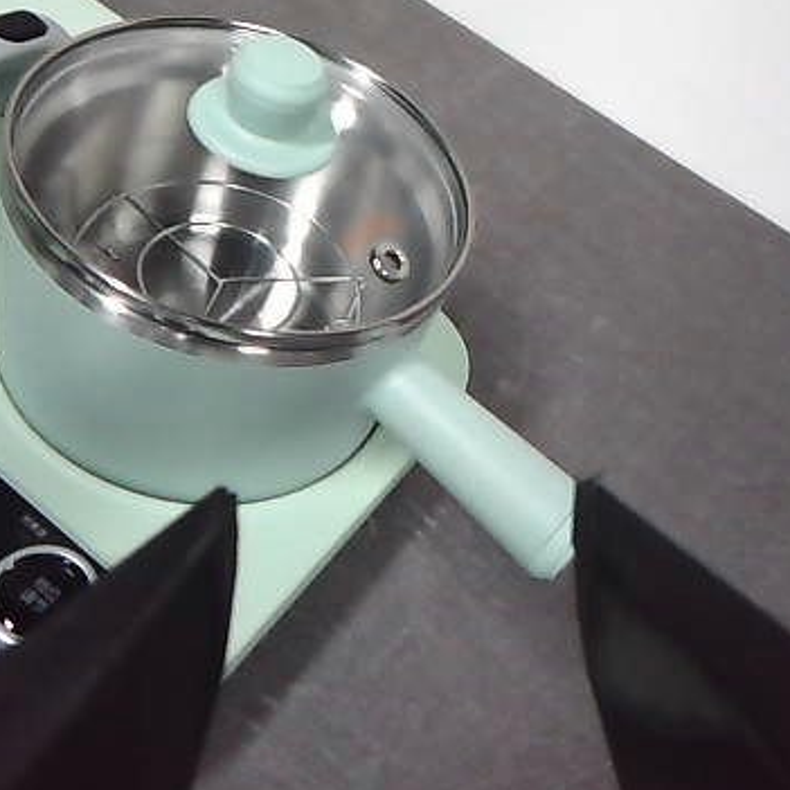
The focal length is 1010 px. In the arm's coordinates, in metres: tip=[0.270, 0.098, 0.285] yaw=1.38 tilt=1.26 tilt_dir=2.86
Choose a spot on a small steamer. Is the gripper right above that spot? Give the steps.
Small steamer: pixel (174, 358)
Spot straight below the gripper: below the picture
Gap right in the picture ~ -0.034 m
Gap up in the picture ~ 0.136 m
Picture right, in the arm's axes = (cos(yaw), sin(yaw)) = (cos(1.38), sin(1.38)) = (0.190, 0.982)
Picture up, in the arm's axes = (-sin(yaw), cos(yaw)) = (-0.982, 0.190)
Move = gap right * picture right + gap up * picture up = -0.034 * (0.190, 0.982) + 0.136 * (-0.982, 0.190) = (-0.140, -0.008) m
Target = tip + move = (0.270, 0.098) + (-0.140, -0.008) = (0.130, 0.090) m
Length of the move = sqrt((-0.140)**2 + (-0.008)**2) = 0.140 m
Lined up (within 0.02 m)? 0.140 >= 0.02, so no
